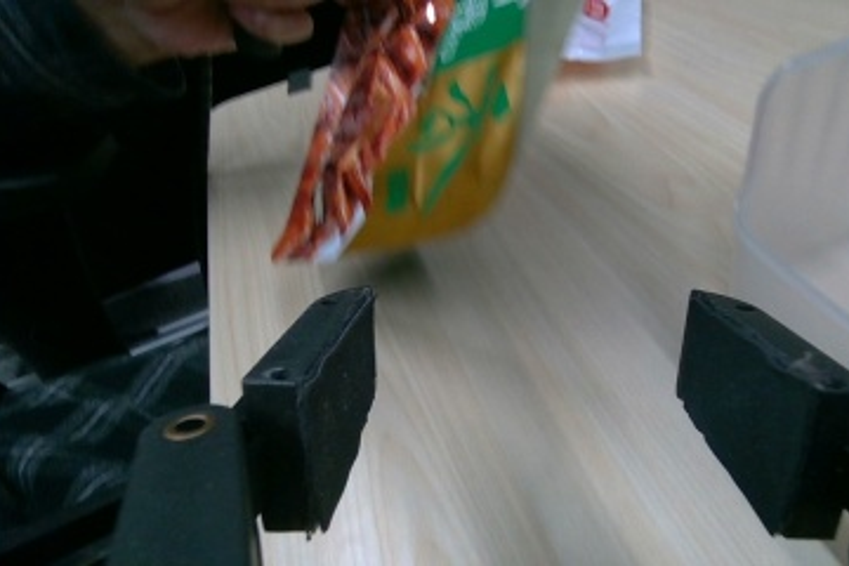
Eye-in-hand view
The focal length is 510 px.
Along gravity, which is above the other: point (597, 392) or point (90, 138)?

point (90, 138)

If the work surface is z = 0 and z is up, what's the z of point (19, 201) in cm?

4.4

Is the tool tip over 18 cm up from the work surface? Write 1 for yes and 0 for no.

0

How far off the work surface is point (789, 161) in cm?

5.8

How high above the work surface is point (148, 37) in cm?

10.7

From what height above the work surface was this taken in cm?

17.3

